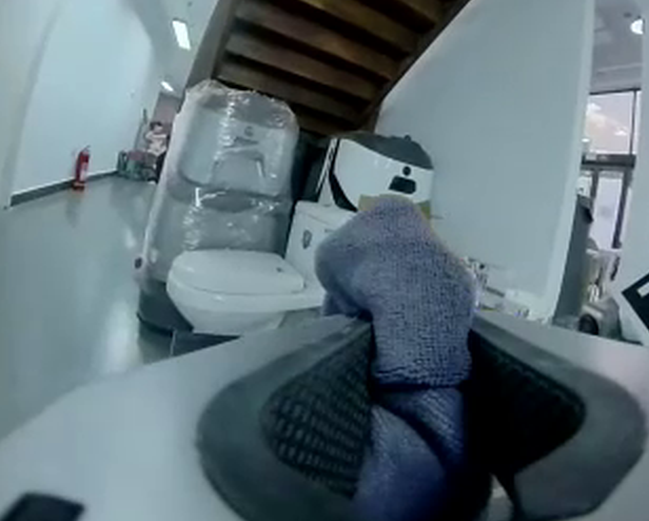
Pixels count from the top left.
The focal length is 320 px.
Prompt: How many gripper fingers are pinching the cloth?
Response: Two gripper fingers are pinching the cloth.

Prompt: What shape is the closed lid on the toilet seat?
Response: Rounded, roughly oval.

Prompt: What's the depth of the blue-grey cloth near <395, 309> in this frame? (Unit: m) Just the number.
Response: 0.09

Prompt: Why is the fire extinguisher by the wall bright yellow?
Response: It's red, not yellow.

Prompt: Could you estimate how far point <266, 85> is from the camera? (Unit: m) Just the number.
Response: 2.13

